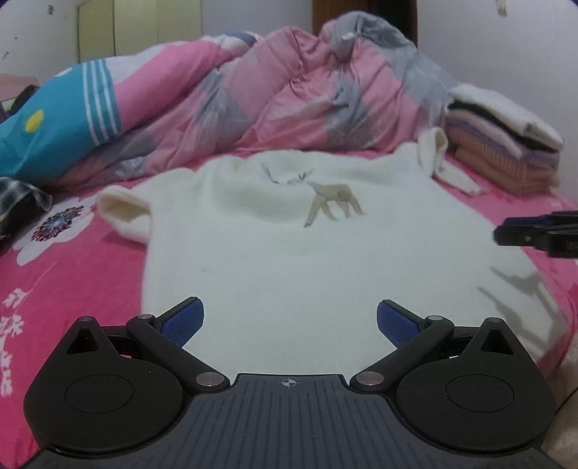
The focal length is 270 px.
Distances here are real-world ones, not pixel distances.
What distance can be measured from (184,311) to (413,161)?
0.482 m

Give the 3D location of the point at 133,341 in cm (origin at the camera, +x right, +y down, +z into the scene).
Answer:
(-5.4, 3.6, 7.6)

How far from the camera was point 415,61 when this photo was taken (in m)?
0.673

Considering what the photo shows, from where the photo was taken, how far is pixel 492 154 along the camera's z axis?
1.567ft

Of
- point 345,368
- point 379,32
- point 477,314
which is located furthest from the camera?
point 379,32

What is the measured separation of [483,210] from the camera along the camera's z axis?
381mm

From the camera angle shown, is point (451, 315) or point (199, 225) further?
point (199, 225)

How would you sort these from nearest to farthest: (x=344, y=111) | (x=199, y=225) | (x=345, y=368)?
(x=345, y=368) < (x=199, y=225) < (x=344, y=111)

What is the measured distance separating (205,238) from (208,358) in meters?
0.167

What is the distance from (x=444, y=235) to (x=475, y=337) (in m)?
0.278

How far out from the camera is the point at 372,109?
57.6 cm

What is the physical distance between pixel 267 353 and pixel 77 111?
616 millimetres

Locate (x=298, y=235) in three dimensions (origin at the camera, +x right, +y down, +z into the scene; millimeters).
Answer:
(10, -2, 325)

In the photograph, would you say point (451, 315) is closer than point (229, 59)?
Yes

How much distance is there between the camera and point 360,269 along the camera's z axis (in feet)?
0.888

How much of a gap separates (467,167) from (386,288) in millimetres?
552

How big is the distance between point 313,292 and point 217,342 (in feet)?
0.321

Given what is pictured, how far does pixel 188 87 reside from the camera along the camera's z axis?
569mm

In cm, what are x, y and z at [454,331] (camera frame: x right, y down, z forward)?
(6.0, 3.5, 8.1)

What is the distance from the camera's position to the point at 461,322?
20.2cm

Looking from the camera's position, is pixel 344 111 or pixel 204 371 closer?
pixel 204 371

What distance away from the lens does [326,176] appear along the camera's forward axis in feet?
1.397

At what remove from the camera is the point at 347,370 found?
178 millimetres
